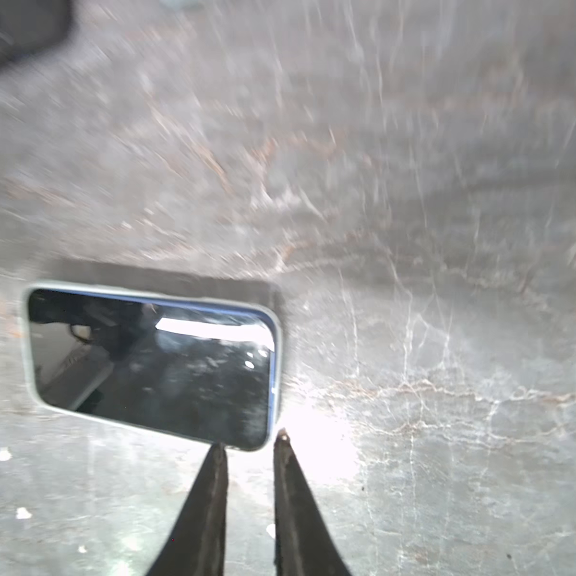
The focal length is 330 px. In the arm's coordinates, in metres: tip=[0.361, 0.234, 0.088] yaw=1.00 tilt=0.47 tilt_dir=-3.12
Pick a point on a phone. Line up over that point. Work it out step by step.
Phone: at (161, 363)
Going straight down, the gripper lands at: (284, 369)
Error right in the picture: about -0.067 m
Error up in the picture: about -0.001 m
Picture right, in the arm's axes = (cos(yaw), sin(yaw)) = (cos(1.00), sin(1.00)) = (0.540, 0.841)
Picture up, in the arm's axes = (-sin(yaw), cos(yaw)) = (-0.841, 0.540)
Move = error right * picture right + error up * picture up = -0.067 * (0.540, 0.841) + (-0.001) * (-0.841, 0.540) = (-0.035, -0.057) m
Goal = tip + move = (0.361, 0.234) + (-0.035, -0.057) = (0.326, 0.177) m
Distance to move = sqrt((-0.035)^2 + (-0.057)^2) = 0.067 m
Lined up already (within 0.02 m)? 0.067 >= 0.02, so no
